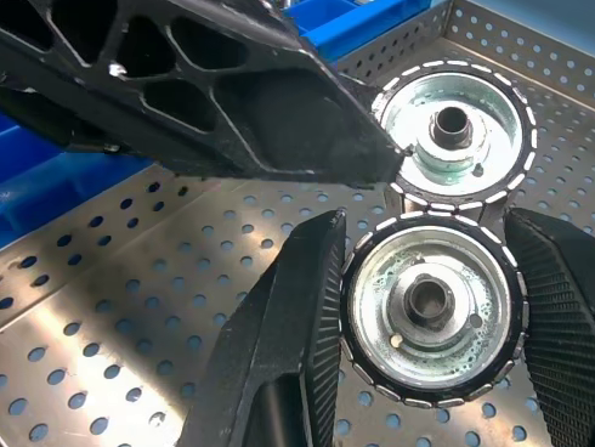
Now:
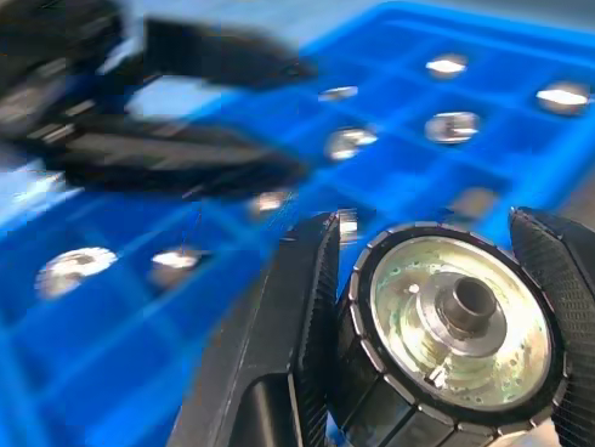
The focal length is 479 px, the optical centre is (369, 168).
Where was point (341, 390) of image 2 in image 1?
on the gripper
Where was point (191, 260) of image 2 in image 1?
hidden
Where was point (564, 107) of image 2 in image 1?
[364, 1]
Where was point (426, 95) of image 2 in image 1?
out of view
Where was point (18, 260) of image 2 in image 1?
out of view
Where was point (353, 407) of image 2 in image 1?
on the gripper
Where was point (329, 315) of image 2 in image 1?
on the gripper
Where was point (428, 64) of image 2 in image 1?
out of view
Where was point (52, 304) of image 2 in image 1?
out of view
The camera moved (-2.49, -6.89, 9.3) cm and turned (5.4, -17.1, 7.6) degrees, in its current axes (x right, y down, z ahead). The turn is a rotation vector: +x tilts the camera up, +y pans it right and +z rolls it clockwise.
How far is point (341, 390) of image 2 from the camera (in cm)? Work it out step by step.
Same point in image 1: it moves with the camera, so can't triangulate
Depth ≈ 7.3 cm
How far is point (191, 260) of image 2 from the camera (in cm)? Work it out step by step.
Same point in image 1: hidden, so can't triangulate
Depth ≈ 25.8 cm
